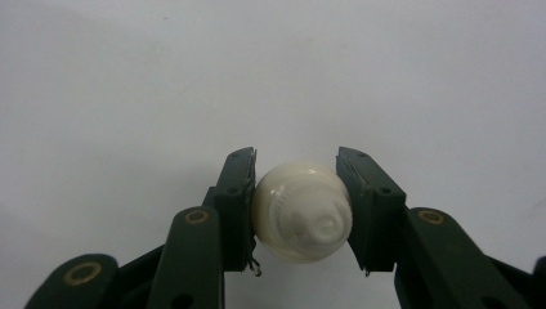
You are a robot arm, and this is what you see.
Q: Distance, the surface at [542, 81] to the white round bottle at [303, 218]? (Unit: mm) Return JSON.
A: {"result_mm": 172}
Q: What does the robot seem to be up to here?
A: It seems to be gripping a rounded, off-white object, perhaps to pick it up or put it down.
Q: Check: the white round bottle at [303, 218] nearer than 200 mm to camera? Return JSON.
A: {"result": true}
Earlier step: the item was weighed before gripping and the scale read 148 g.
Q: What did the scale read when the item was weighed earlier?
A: 148 g
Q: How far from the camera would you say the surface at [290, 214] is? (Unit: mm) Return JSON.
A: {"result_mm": 72}
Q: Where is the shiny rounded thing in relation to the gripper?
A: Between the gripper's two jaws
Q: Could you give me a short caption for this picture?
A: A dark robotic gripper holds a glossy, off-white rounded object over a plain pale surface.
